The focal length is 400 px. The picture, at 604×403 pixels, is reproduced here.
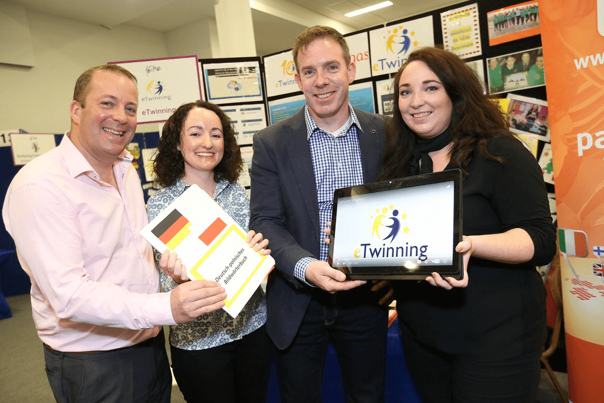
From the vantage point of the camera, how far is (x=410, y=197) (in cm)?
135

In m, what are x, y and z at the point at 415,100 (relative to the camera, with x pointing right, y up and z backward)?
(0.43, 0.38, -1.53)

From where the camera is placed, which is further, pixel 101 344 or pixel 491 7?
pixel 491 7

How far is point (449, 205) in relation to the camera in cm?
125

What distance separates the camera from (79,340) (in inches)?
60.9

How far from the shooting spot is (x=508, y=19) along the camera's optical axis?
2.98m

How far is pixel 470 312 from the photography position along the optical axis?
54.3 inches

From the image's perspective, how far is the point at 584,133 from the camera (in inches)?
83.8

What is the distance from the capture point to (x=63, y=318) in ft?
5.08

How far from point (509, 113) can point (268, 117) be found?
7.74 feet

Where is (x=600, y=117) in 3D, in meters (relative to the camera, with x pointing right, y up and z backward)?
(1.54, 0.43, -2.06)

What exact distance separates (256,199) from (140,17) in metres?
8.73

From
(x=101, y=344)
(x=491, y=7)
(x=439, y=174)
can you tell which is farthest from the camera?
(x=491, y=7)

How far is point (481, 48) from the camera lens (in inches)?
124

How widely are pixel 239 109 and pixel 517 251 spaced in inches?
137

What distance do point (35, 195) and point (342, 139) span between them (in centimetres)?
125

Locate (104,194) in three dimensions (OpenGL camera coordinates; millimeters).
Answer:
(-808, 29, -1643)

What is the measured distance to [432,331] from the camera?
4.78ft

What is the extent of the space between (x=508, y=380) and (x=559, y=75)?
1.70 metres

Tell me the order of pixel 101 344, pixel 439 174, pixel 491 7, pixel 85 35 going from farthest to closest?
pixel 85 35, pixel 491 7, pixel 101 344, pixel 439 174

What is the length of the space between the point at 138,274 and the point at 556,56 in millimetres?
2394

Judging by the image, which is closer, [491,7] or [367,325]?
[367,325]

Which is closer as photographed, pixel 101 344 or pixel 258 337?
pixel 101 344
